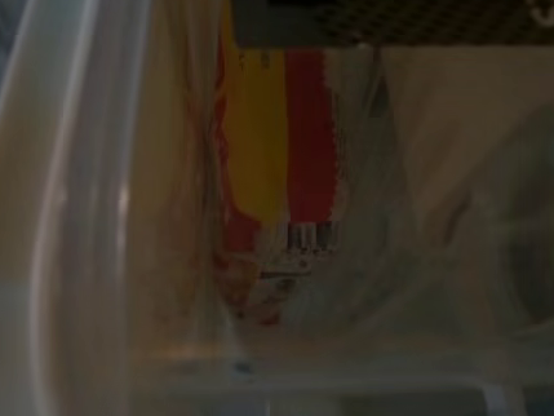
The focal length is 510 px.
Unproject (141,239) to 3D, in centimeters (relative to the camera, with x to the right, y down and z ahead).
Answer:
(-1.7, 0.4, 6.4)

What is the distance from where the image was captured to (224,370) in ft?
0.286

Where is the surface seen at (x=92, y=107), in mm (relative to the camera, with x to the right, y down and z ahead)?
(-22, -12, 58)

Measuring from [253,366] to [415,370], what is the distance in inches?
1.31

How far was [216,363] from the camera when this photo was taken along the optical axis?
0.085 m

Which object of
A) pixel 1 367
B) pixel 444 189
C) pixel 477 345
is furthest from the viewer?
pixel 477 345

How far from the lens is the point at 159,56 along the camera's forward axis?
2.58 inches

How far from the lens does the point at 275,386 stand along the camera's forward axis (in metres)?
0.100

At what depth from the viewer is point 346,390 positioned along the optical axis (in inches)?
4.23

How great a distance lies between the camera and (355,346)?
97 mm

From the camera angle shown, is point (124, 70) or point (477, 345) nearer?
point (124, 70)

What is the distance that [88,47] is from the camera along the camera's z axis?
0.059 meters

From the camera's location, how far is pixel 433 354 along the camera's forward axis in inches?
3.98

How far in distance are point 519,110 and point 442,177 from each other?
1.3 cm

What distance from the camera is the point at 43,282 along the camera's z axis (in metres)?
0.056

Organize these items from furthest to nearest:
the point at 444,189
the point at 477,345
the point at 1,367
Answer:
the point at 477,345, the point at 444,189, the point at 1,367

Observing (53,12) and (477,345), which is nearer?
(53,12)

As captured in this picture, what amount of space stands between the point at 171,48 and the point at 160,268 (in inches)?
1.18

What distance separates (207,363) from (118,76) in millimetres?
47

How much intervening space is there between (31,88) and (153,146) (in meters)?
0.016

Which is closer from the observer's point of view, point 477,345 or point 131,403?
point 131,403

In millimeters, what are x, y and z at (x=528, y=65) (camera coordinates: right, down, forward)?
(28, -16, 59)
